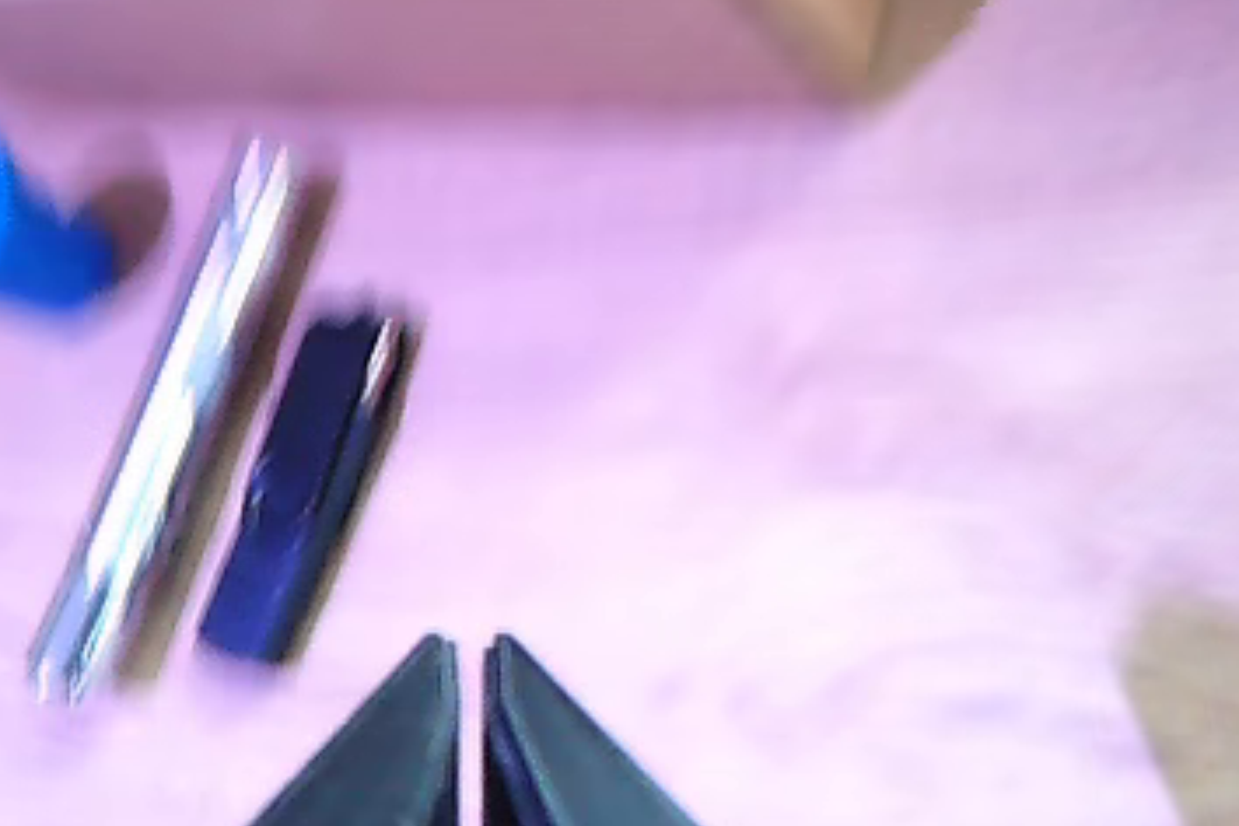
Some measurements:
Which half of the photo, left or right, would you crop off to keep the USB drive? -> right
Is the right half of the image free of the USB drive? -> yes
